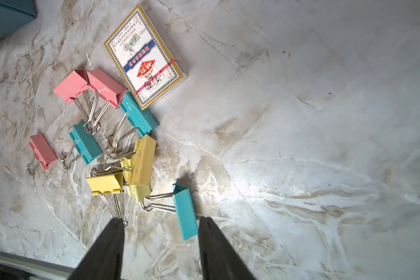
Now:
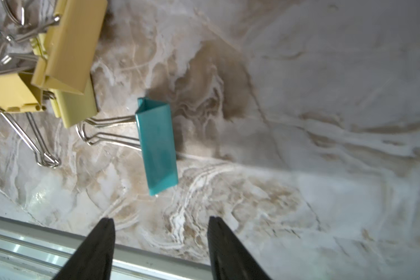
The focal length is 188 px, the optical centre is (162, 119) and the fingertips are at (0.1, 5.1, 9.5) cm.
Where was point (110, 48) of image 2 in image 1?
[157, 159]
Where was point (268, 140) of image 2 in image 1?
[245, 205]
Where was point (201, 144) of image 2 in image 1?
[210, 208]
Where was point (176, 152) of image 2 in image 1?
[196, 214]
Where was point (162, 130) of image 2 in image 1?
[186, 202]
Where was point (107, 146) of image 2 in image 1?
[156, 211]
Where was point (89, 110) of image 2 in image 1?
[148, 191]
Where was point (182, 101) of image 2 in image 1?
[196, 184]
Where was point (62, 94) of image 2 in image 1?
[138, 185]
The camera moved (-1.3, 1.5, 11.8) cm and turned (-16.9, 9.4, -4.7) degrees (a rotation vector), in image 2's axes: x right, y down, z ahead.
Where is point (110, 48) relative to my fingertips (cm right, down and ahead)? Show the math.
In image 1: (157, 159)
Lens distortion: small, but non-square pixels can throw off triangulation
Depth ≈ 11.5 cm
Right of the camera ≈ -3.2 cm
Down from the camera ≈ -4.1 cm
From the fingertips = (right, down, depth) - fingertips = (-3.2, -4.1, 11.5) - (0.1, 5.1, 9.5) = (-3.3, -9.2, 2.0) cm
Between the fingers? no
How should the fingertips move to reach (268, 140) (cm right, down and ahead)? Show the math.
In image 1: (245, 205)
Lens distortion: small
Without the rotation = (245, 205) rotated by (16.9, -9.4, 4.7) degrees = (201, 146)
Disparity in x = 201 - 268 = -67 px
Pixels from centre = 201 - 162 = 39 px
Depth = (focal length * move right - pixels from centre * move ahead) / disparity = (188 * (-1.3) - 39 * 11.8) / (-67) = (-244.4 - 460.2) / (-67) = -704.6 / (-67) = 10.5 cm
Right of the camera = (x - centre x) * depth / focal length = (268 - 162) * 10.5 / 188 = 5.9 cm
Down from the camera = (y - centre y) * depth / focal length = (140 - 119) * 10.5 / 188 = 1.2 cm
From the fingertips = (right, down, depth) - fingertips = (5.9, 1.2, 10.5) - (0.1, 5.1, 9.5) = (5.8, -3.9, 1.0) cm
Between the fingers? no
